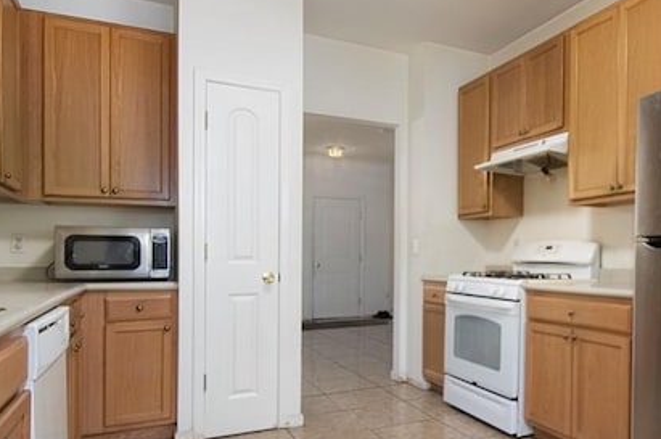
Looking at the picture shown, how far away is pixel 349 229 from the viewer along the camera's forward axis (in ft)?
26.3

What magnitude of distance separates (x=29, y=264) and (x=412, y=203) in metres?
2.62

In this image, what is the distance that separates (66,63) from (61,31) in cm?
19

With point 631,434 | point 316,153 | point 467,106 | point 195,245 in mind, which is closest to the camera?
point 631,434

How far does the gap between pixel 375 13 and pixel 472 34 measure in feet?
2.68

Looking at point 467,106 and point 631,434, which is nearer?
point 631,434

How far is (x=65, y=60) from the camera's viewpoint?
3249 millimetres

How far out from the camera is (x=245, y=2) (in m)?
3.14

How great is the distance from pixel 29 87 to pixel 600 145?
325cm

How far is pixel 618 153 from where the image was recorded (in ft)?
8.39

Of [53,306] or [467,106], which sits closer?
[53,306]

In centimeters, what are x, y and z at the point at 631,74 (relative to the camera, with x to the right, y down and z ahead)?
(156, -75, 249)

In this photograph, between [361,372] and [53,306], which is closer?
[53,306]

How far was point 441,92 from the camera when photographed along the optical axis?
4118 millimetres

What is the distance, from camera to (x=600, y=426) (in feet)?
7.66

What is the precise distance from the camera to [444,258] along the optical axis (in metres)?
4.10

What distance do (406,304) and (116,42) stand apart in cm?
272

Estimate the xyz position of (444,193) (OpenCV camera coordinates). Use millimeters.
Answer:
(937, -210, 4107)

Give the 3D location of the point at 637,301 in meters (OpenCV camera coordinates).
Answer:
(1.20, 0.32, 1.89)

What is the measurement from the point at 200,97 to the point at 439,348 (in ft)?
7.74

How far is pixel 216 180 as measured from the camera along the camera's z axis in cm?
307

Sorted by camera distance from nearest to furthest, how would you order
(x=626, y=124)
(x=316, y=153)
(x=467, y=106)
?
1. (x=626, y=124)
2. (x=467, y=106)
3. (x=316, y=153)

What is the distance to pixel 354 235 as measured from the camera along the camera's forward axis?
8.03 metres
